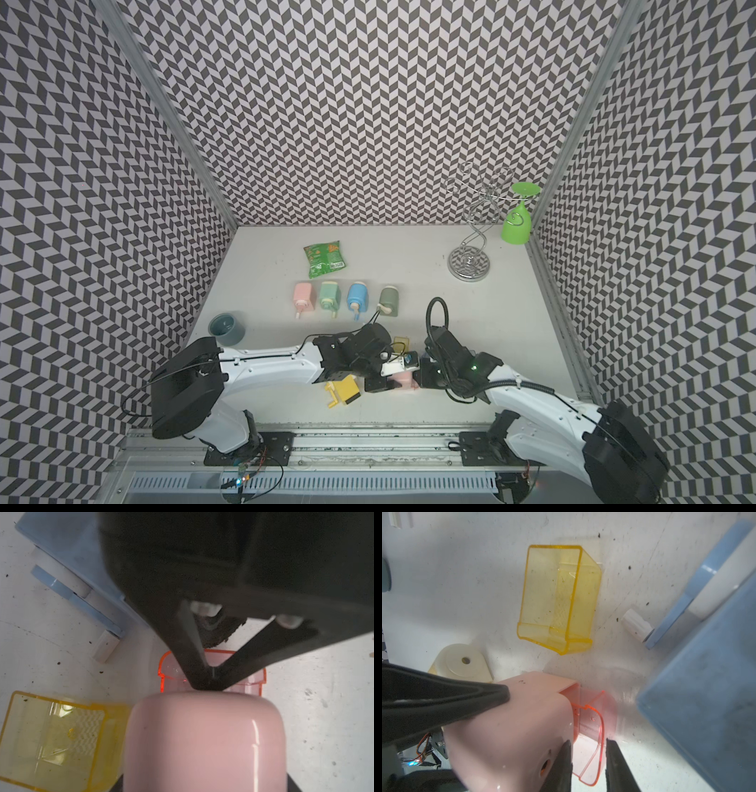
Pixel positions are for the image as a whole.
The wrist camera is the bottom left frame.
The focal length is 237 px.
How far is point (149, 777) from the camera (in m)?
0.07
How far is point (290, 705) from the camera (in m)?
0.15
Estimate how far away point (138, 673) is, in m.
0.16
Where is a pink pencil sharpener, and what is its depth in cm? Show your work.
Position in the image: (203, 765)
Edge pixels: (123, 765), (286, 765)
Apparent size = 286 - 123 = 163 px
Physical size: about 5.3 cm
Depth = focal length * physical size / apparent size = 237 * 5.3 / 163 = 7.7 cm
